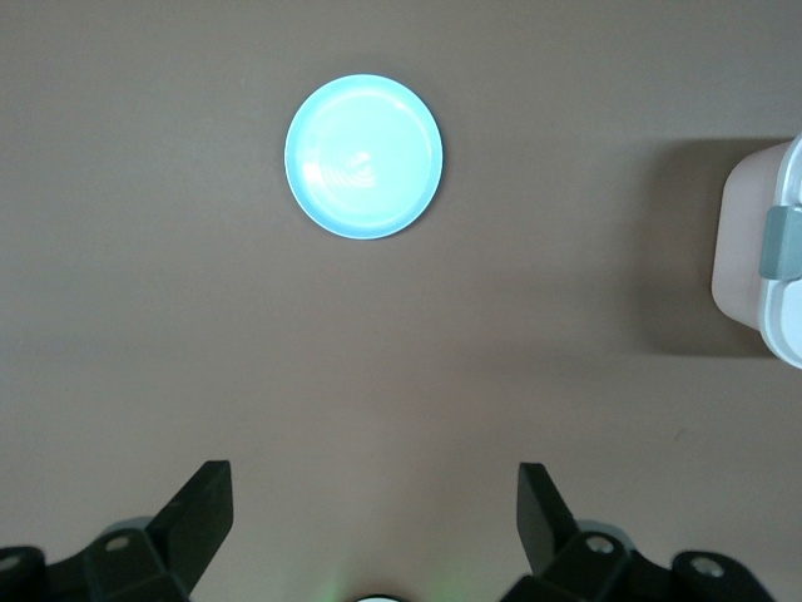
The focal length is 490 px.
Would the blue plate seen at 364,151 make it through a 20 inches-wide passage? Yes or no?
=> yes
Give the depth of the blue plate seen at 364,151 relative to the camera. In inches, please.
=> 22.6 inches
